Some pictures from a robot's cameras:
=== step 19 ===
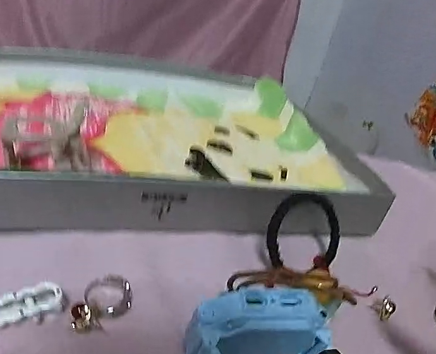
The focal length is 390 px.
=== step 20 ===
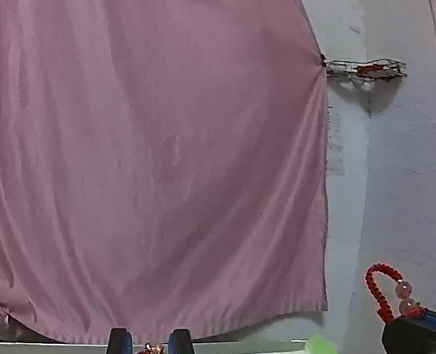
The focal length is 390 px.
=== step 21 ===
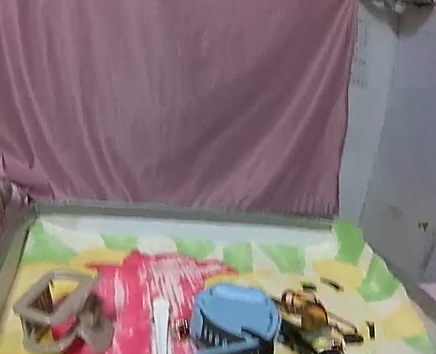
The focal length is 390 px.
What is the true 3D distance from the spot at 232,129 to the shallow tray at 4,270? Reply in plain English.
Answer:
Roughly 1.142 metres in a straight line.
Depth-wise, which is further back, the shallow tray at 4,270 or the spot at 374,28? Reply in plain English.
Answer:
The spot at 374,28 is more distant.
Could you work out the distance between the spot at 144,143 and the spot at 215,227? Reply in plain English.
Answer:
My estimate is 0.923 metres.
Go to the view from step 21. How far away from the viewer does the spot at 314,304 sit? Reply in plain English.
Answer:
About 0.297 metres.
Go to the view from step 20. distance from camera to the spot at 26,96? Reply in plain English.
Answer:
Roughly 1.141 metres.
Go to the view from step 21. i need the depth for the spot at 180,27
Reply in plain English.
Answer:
It's 1.193 metres away.
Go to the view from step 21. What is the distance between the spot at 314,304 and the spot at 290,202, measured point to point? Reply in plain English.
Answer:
About 1.205 metres.
